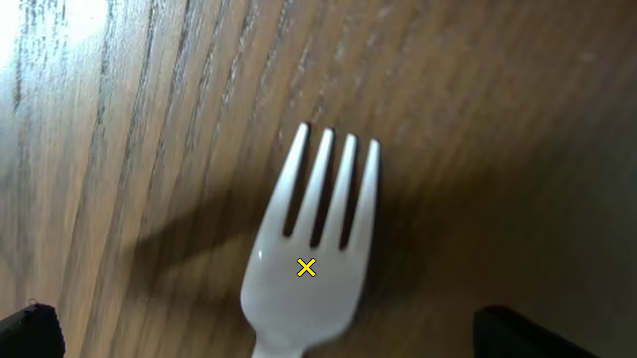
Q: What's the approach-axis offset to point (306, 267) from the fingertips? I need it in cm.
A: 1.2 centimetres.
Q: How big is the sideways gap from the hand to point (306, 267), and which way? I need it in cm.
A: 1.2 centimetres right.
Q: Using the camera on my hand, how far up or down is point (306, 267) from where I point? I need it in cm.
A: 0.7 centimetres up.
